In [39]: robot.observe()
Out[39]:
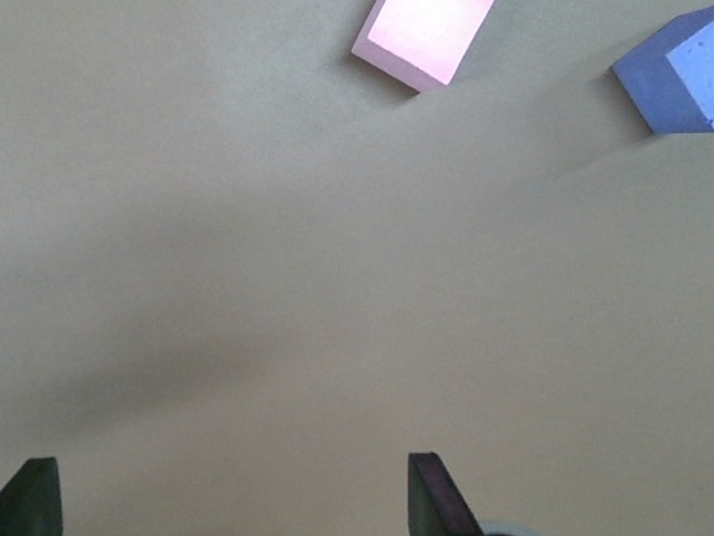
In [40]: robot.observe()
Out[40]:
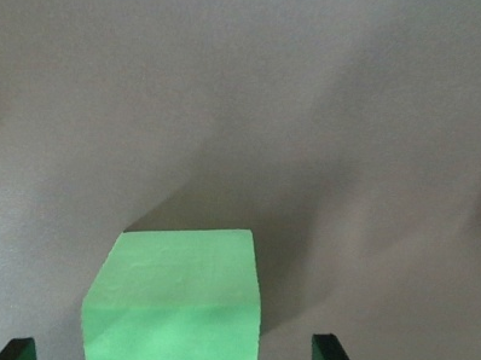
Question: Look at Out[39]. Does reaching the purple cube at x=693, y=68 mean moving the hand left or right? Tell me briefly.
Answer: Right, that's it.

